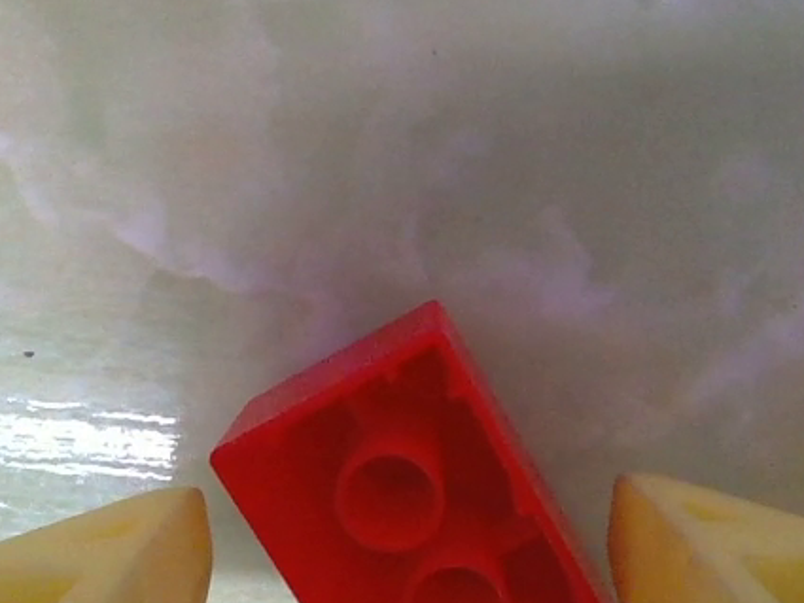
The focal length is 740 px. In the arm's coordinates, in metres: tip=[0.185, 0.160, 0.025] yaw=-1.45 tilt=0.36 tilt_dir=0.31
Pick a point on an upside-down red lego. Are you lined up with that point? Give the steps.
Upside-down red lego: pixel (437, 539)
Where the gripper would land: (408, 516)
Error right in the image ≈ 0.004 m
Error up in the image ≈ -0.002 m
Image right, in the arm's axes = (cos(yaw), sin(yaw)) = (cos(-1.45), sin(-1.45)) = (0.121, -0.993)
Image up, in the arm's axes = (-sin(yaw), cos(yaw)) = (0.993, 0.121)
Move = error right × image right + error up × image up = 0.004 × (0.121, -0.993) + (-0.002) × (0.993, 0.121) = (-0.002, -0.004) m
Goal = tip + move = (0.185, 0.160) + (-0.002, -0.004) = (0.183, 0.156) m
Length of the move = √((-0.002)² + (-0.004)²) = 0.004 m
Lined up (within 0.02 m)? 0.004 < 0.02, so yes
